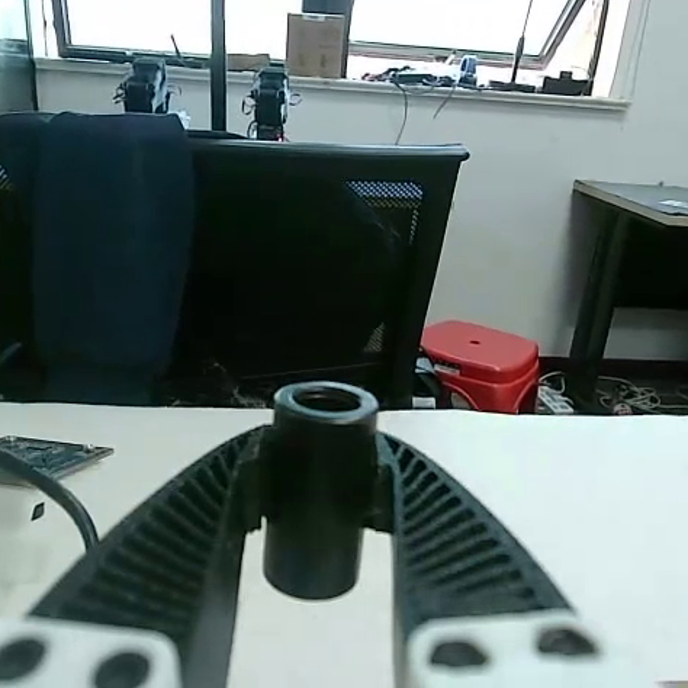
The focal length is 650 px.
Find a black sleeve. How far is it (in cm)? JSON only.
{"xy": [325, 421], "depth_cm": 12.2}
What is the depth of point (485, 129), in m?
2.488
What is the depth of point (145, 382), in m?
0.688
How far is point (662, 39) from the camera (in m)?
2.408
